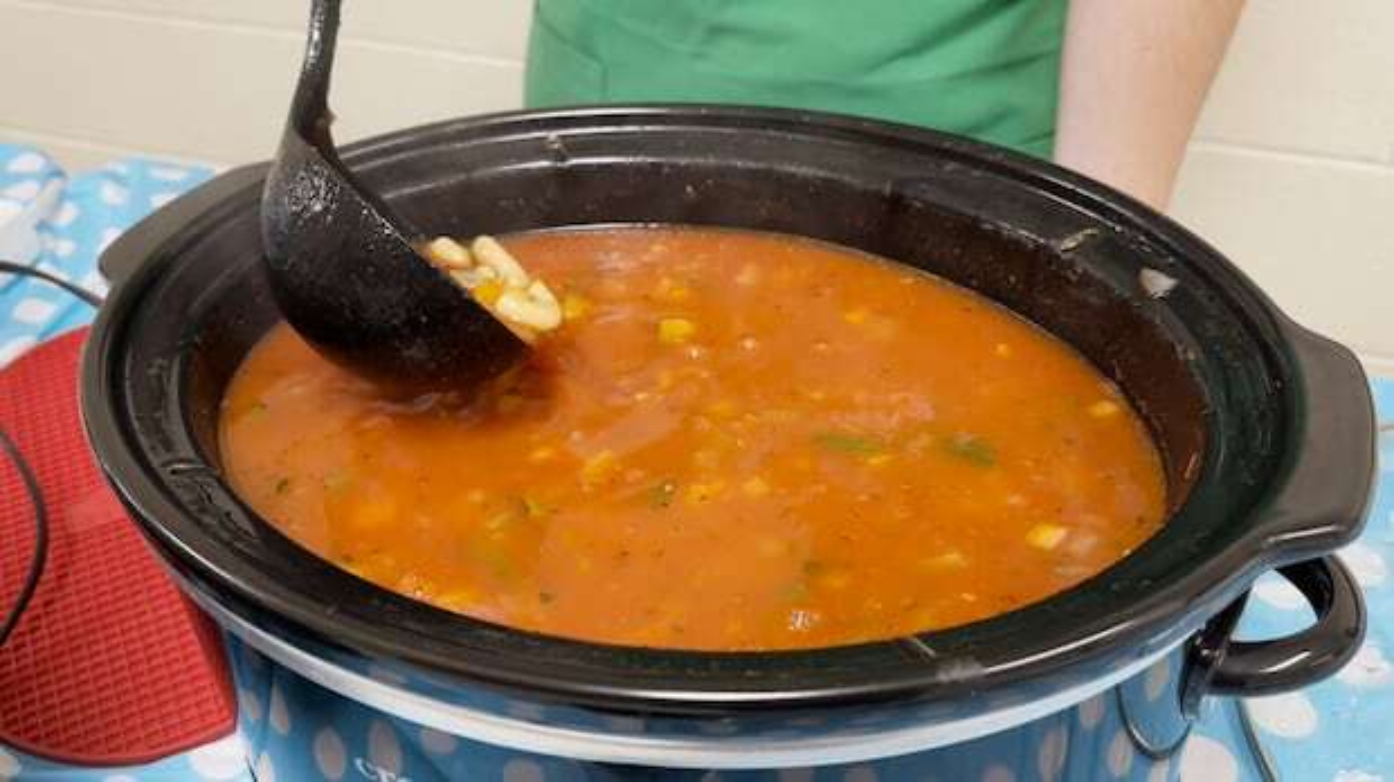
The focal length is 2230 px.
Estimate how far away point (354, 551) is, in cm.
68.3
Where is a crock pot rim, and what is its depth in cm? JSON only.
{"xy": [713, 690], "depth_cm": 53.4}
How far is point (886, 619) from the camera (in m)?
0.648
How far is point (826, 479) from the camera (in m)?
0.719
